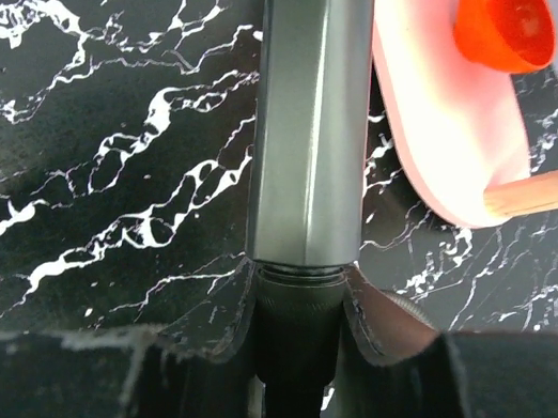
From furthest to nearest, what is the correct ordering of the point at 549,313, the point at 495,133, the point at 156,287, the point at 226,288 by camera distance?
1. the point at 549,313
2. the point at 495,133
3. the point at 156,287
4. the point at 226,288

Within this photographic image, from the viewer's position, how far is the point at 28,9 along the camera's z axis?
0.830ft

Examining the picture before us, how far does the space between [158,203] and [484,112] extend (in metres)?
0.319

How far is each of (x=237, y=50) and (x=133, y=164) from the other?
0.391 ft

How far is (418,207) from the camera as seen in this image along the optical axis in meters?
0.371

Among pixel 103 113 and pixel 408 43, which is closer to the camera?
pixel 103 113

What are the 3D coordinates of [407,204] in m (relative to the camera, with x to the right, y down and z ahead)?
(0.114, -0.004, 0.365)

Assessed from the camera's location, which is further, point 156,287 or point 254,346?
point 156,287

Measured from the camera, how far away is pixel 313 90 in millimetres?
94

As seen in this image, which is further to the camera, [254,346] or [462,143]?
[462,143]

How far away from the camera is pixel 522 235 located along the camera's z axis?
436mm

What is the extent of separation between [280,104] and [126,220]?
187mm

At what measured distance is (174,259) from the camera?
0.872 feet

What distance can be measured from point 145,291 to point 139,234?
0.112 ft

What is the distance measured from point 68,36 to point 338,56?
22.9 centimetres

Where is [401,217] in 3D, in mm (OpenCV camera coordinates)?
(107, 7, 359)

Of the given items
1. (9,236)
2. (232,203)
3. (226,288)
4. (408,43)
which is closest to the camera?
(226,288)

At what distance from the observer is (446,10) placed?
15.70 inches

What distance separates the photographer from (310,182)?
95 millimetres

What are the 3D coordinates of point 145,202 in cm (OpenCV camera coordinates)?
(-8.2, -0.4, 26.4)

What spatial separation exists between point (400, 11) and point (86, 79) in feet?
0.889

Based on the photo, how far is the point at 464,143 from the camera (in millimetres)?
374

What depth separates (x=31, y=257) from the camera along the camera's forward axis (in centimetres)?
23.2
